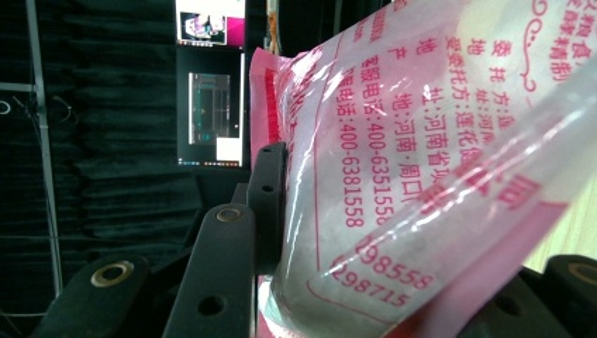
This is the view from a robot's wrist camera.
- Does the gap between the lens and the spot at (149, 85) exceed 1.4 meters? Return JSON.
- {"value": true}
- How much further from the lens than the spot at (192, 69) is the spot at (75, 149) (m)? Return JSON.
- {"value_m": 0.31}
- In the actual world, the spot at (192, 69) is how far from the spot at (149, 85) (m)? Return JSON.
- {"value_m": 0.45}
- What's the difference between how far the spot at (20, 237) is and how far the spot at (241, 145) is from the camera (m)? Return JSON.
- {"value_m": 0.33}
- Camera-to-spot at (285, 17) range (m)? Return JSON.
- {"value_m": 1.29}
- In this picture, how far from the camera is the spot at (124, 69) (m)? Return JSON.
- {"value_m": 1.90}
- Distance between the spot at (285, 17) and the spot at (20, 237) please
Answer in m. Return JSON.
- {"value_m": 2.28}
